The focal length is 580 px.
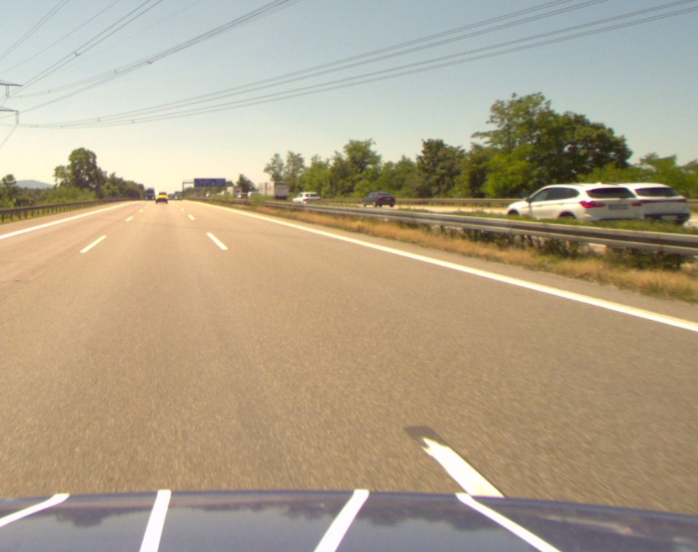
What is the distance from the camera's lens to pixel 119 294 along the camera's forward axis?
8.96 meters

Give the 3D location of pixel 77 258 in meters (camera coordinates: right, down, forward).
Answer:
(-6.79, -0.32, 13.54)

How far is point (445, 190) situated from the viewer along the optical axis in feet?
223

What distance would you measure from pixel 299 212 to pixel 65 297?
83.5ft

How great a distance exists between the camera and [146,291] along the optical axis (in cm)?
928

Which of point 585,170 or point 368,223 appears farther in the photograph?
point 585,170

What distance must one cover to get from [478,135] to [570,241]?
164ft

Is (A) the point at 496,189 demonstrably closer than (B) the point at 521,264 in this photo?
No

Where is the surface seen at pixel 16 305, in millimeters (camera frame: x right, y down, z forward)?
(-4914, 537, 7822)

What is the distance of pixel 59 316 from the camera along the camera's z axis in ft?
23.7

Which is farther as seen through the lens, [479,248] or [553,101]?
[553,101]

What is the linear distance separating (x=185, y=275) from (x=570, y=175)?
164ft

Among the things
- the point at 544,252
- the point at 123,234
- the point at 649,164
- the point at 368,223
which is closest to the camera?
the point at 544,252

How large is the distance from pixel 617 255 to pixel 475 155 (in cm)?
5151

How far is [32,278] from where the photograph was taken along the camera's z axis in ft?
33.8

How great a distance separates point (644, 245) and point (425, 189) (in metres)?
60.5

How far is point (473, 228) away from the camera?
16431mm

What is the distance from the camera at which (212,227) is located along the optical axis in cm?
2463

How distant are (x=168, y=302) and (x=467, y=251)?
354 inches

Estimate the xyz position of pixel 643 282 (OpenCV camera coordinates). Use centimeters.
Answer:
(418, 0, 1084)

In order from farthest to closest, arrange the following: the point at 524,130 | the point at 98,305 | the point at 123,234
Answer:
the point at 524,130 → the point at 123,234 → the point at 98,305

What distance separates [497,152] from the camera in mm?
59062

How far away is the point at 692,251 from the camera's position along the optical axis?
34.7ft
